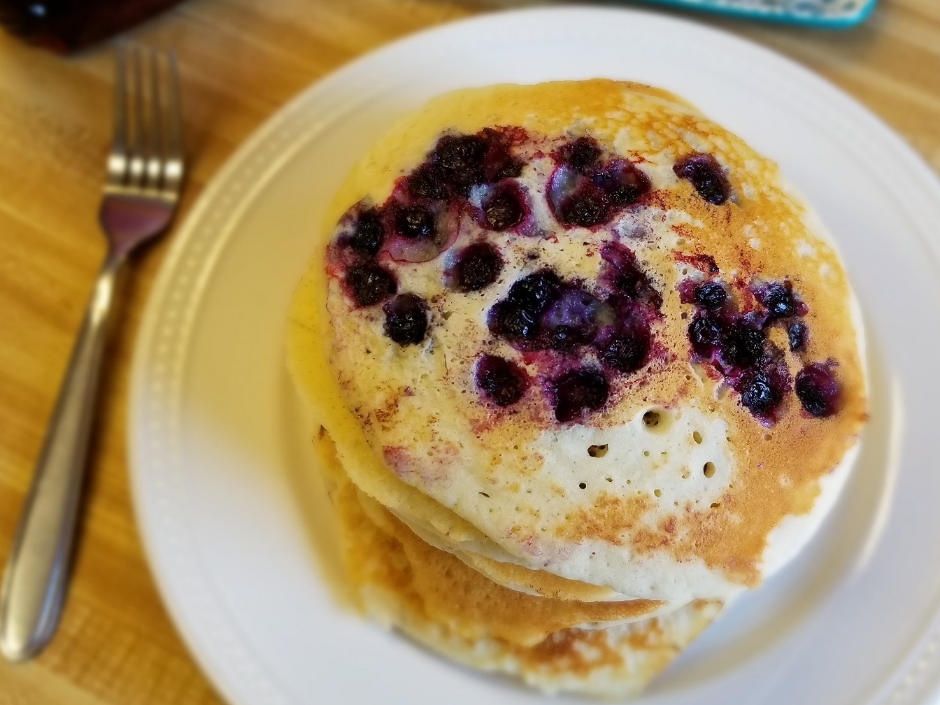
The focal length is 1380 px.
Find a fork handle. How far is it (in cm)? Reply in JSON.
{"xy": [56, 490], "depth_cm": 39.4}
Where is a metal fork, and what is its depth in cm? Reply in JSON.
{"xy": [73, 414], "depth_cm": 39.9}
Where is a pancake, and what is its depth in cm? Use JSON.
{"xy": [583, 339], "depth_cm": 34.0}
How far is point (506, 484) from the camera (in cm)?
33.5
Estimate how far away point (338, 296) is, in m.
0.346
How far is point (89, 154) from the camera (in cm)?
44.1
